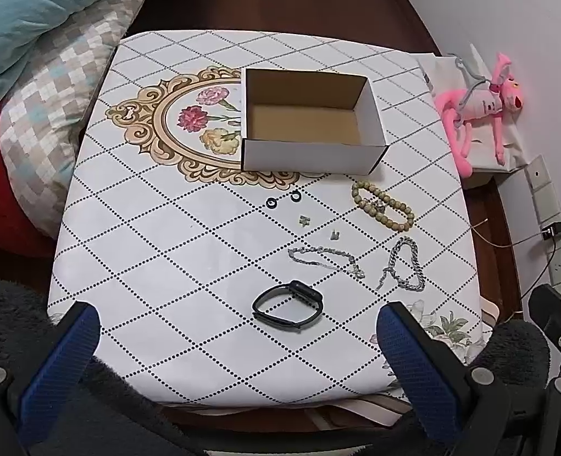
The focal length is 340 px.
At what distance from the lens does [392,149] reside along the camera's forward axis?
47.4 centimetres

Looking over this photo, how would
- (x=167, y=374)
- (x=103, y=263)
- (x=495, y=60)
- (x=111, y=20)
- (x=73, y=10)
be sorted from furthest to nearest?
(x=495, y=60)
(x=111, y=20)
(x=73, y=10)
(x=103, y=263)
(x=167, y=374)

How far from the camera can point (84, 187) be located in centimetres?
38.6

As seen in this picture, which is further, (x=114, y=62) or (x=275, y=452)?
(x=114, y=62)

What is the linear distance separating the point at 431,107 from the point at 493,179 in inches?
24.23

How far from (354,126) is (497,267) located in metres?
0.799

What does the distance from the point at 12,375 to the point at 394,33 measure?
1.635 metres

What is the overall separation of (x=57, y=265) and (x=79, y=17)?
0.484m

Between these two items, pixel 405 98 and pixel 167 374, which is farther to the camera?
pixel 405 98

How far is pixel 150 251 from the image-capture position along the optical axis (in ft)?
1.225

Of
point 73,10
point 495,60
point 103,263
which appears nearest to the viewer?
point 103,263

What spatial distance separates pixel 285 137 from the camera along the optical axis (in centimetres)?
45.1

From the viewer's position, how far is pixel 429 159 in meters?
0.478

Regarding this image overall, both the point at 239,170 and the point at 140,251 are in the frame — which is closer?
the point at 140,251

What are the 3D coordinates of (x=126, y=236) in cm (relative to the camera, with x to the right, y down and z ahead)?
(-18.4, 1.2, 37.4)

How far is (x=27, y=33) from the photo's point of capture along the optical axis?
0.339 m

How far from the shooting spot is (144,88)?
45.6 cm

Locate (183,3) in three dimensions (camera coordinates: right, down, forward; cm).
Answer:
(-39.2, -97.0, 118.1)

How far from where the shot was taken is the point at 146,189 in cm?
40.0

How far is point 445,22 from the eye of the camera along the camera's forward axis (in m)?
1.054

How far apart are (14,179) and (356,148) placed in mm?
487

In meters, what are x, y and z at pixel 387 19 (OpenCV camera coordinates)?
(0.542, -0.964, 1.323)

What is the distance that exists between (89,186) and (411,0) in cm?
163.2
